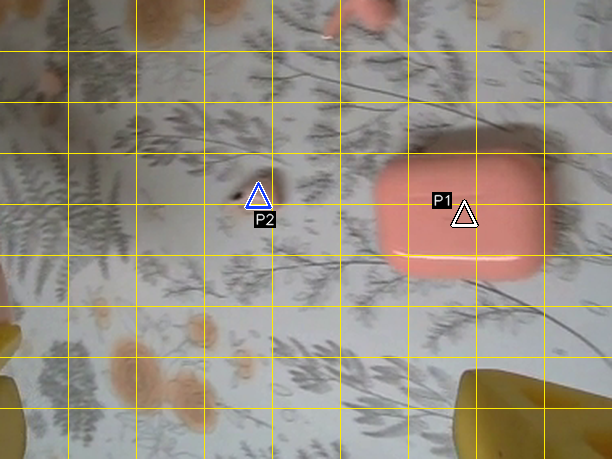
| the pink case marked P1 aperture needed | 57 mm |
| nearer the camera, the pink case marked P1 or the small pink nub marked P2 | the pink case |
